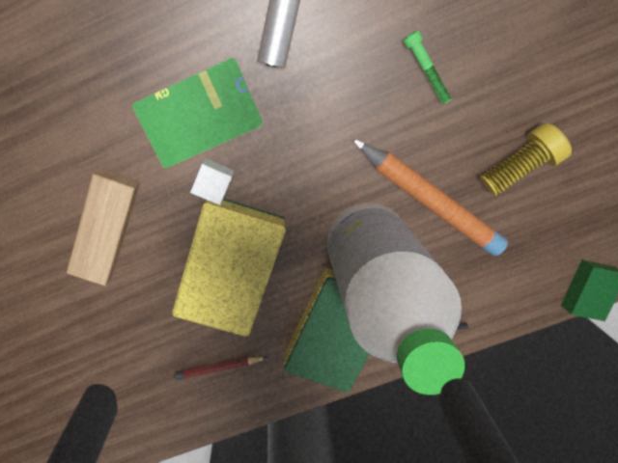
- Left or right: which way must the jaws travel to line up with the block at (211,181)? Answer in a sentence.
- It's left for the block at (211,181).
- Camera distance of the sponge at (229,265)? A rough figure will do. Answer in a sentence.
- It's roughly 39 cm from the lens.
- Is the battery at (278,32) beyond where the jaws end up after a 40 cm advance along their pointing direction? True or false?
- false
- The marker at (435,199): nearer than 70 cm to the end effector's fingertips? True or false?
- true
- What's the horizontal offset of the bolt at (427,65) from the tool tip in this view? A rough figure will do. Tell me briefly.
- 11 cm to the right, more or less.
